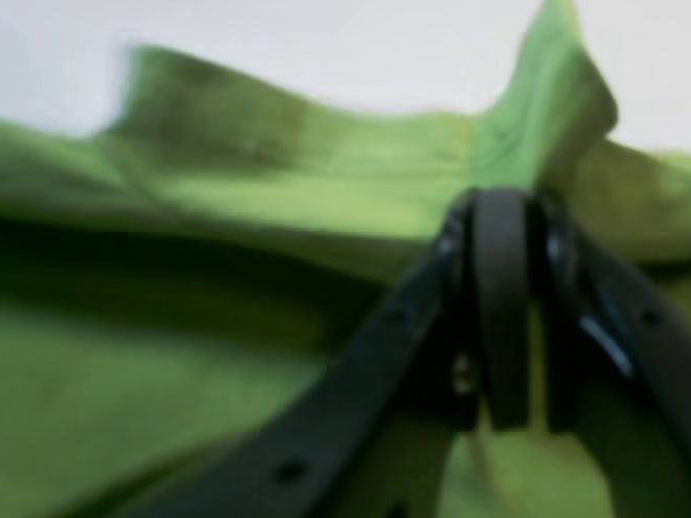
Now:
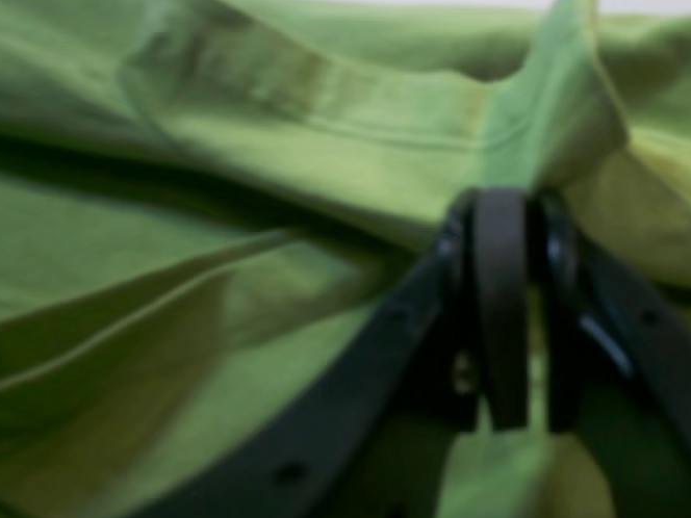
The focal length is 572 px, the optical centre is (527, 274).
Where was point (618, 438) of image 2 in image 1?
on the gripper
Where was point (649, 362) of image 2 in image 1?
on the gripper
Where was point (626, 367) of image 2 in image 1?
on the gripper
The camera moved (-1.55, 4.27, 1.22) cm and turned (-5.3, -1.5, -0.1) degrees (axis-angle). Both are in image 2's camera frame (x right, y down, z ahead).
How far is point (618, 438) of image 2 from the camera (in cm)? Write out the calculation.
Same point in image 1: it moves with the camera, so can't triangulate
Estimated depth ~ 8.3 cm
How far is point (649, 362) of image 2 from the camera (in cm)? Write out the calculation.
Same point in image 1: it moves with the camera, so can't triangulate
Estimated depth ~ 7.3 cm
